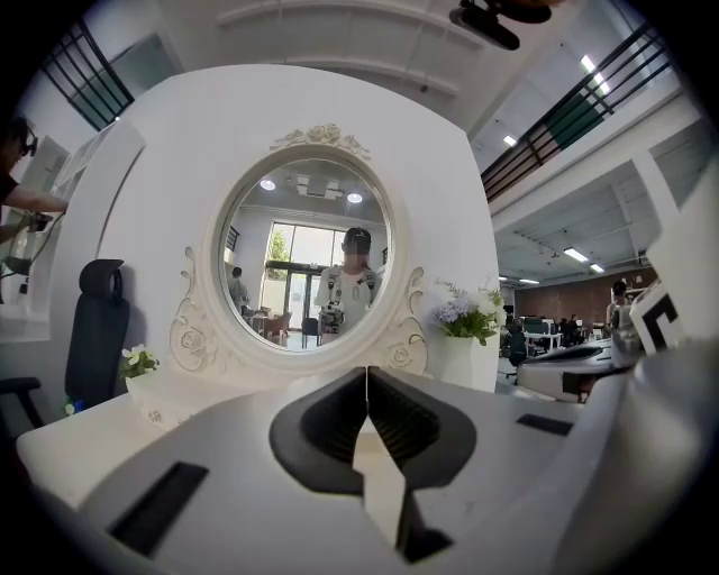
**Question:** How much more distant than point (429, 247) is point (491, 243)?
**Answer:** Roughly 3.4in farther from the camera.

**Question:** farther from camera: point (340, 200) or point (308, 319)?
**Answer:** Probably point (340, 200).

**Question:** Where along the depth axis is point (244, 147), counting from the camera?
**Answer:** 14.4in or so.

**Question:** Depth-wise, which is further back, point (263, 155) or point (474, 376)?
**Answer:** Point (474, 376) is more distant.

